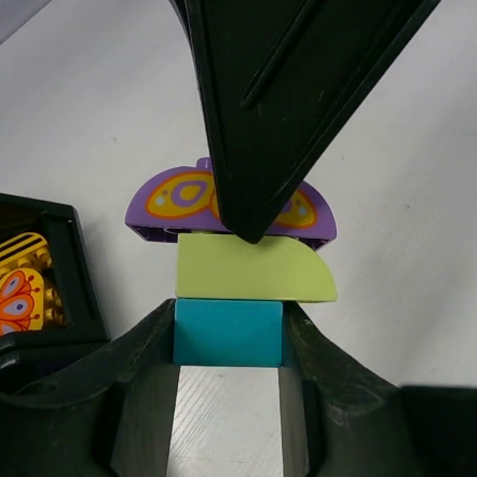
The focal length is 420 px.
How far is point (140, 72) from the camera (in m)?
0.428
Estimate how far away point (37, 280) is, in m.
0.309
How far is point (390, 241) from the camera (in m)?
0.324
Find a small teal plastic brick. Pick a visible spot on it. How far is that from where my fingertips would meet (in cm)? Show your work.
Where the fingertips would meet: at (227, 310), depth ≈ 14.9 cm
Small teal plastic brick: at (231, 334), depth ≈ 12.2 cm
Forward = object depth − fingertip depth = 12.2 − 14.9 = -2.7 cm
Right of the fingertips ≈ 0.2 cm
Down from the fingertips ≈ 0.4 cm
Straight-line distance = √(forward² + right² + down²) = √((-2.7)² + 0.2² + 0.4²) = 2.7 cm
